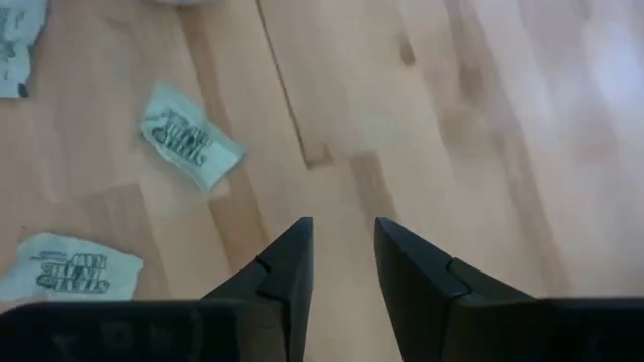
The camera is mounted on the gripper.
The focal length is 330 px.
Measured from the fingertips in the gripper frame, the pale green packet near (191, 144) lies 0.078m to the left, 0.012m up and 0.072m forward.
